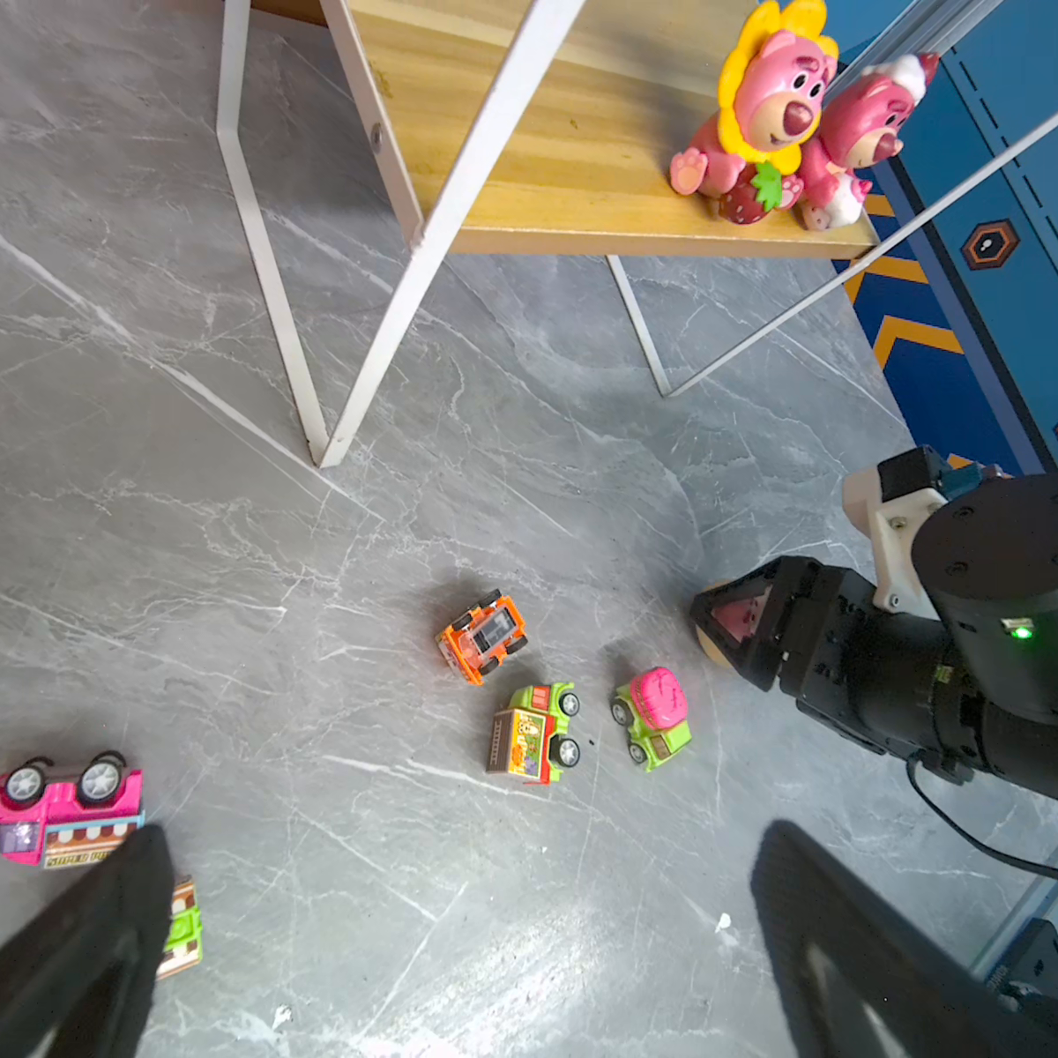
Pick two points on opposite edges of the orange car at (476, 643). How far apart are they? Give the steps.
True size: about 4.6 cm
Opposite edges: (451, 666), (517, 610)
Size in pixels = sqrt((517 - 451)^2 + (666 - 610)^2) = 87 px
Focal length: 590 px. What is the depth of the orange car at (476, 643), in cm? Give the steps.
Distance from the camera = focal length * true size / size in pixels = 590 * 4.6 / 87 = 31.2 cm
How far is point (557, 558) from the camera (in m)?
0.369
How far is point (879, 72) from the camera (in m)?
0.248
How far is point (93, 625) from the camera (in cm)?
24.9
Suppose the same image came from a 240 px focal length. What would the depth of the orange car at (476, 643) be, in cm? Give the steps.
Distance from the camera = focal length * true size / size in pixels = 240 * 4.6 / 87 = 12.7 cm
